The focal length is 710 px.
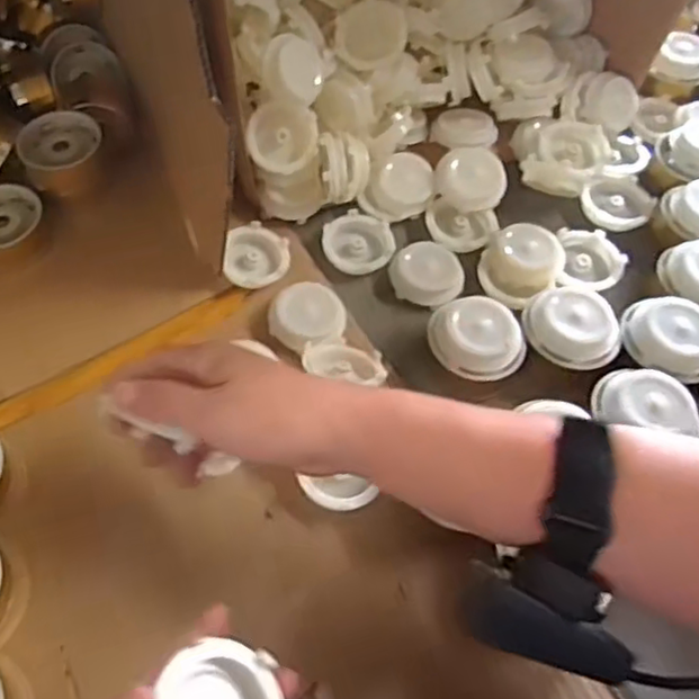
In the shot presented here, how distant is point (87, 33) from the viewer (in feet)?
2.001

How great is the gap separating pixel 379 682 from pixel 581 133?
453mm

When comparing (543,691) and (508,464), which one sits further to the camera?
(543,691)

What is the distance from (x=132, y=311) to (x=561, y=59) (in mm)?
433

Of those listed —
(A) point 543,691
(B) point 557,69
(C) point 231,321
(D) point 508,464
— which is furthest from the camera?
(B) point 557,69

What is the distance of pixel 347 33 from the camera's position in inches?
22.25

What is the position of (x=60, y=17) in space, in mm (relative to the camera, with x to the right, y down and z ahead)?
(-272, -313, 614)

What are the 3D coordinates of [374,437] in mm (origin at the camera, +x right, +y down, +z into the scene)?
(10, 39, 342)

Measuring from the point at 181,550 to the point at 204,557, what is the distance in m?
0.015

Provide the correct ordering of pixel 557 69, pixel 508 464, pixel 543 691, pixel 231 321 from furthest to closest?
pixel 557 69, pixel 231 321, pixel 543 691, pixel 508 464

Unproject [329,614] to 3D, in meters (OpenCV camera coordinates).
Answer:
(-0.014, 0.155, 0.451)

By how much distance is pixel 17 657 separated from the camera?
1.369ft

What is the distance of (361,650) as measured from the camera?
444mm

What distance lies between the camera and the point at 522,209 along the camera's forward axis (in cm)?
63.1

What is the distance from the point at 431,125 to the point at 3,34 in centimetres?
41.8

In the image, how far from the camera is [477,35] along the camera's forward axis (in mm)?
606

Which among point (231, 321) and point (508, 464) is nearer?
point (508, 464)

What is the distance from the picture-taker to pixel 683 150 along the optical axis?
0.613 meters

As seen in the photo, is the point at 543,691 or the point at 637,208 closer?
the point at 543,691

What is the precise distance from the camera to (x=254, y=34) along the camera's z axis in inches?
20.18

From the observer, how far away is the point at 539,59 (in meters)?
0.617

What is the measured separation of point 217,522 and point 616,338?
0.981ft

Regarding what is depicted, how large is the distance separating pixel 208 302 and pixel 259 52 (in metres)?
0.197
